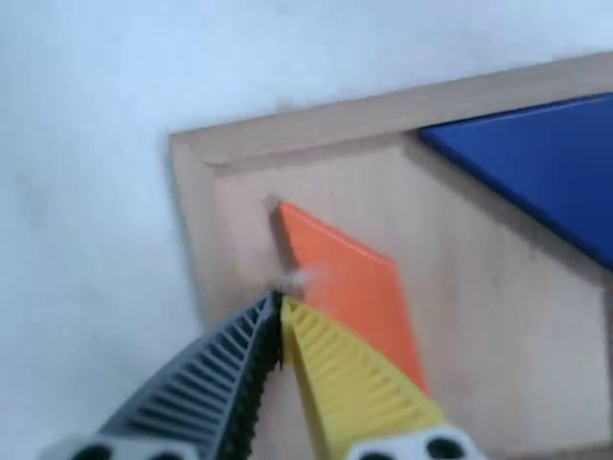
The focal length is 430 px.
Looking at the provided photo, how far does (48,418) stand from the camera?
0.130 metres

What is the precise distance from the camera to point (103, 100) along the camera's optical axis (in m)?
0.117

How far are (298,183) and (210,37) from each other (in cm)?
4.5

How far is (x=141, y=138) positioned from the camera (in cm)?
11.8

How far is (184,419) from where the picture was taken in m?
0.080

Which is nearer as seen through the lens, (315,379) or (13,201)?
(315,379)

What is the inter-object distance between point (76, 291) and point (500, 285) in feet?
0.390

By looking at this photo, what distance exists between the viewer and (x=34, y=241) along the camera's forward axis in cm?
12.3

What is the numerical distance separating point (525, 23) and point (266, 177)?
0.078 m

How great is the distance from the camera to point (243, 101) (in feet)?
0.381

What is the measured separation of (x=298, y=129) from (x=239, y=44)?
0.028 meters

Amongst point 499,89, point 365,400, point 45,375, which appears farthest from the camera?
point 45,375

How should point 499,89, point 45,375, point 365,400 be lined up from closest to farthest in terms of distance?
point 365,400, point 499,89, point 45,375

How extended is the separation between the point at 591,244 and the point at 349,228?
0.200 feet

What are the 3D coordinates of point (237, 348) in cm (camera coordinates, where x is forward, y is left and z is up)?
(10.1, 1.6, -2.7)

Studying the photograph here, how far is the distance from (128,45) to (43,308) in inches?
3.05

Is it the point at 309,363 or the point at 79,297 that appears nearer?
the point at 309,363

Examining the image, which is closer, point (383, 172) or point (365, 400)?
point (365, 400)

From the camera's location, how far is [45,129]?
0.119 meters

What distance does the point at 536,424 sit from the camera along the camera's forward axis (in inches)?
4.86

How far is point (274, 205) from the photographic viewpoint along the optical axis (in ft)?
0.385

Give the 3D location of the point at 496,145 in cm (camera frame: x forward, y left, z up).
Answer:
(10.7, -4.7, 2.1)

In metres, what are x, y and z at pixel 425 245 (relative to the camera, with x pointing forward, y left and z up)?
(0.118, -0.032, -0.004)
